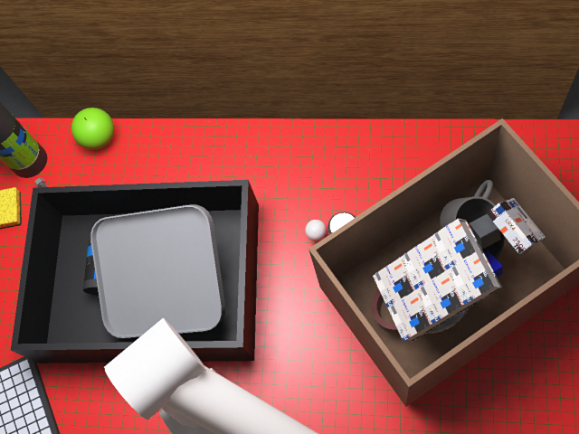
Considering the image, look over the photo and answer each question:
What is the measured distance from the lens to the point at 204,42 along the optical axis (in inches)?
77.85

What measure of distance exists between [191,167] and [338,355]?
47.3 cm

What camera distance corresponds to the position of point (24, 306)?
1.373 meters

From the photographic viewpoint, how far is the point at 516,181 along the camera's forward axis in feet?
4.447

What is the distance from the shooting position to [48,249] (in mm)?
1478

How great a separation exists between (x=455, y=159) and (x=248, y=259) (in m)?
0.391

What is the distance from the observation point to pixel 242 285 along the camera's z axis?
1.331 m

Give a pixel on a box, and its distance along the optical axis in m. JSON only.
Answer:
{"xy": [516, 225], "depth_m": 1.216}

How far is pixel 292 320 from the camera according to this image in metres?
1.422

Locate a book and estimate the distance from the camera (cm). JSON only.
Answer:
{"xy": [436, 280], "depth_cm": 122.6}

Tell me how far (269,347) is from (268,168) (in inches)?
13.83

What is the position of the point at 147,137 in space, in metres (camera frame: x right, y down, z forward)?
(-0.286, -0.160, 1.592)

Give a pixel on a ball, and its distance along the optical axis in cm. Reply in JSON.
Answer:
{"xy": [316, 230], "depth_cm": 143.7}

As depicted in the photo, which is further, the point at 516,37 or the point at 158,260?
the point at 516,37

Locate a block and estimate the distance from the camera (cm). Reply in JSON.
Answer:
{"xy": [485, 231], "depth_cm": 124.1}

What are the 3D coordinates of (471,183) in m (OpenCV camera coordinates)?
(0.333, -0.062, 1.442)

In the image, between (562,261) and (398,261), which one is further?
(562,261)

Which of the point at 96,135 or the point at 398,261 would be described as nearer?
the point at 398,261

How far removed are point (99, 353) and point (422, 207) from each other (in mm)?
614

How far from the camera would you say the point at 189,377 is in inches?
40.90

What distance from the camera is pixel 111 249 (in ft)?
4.633
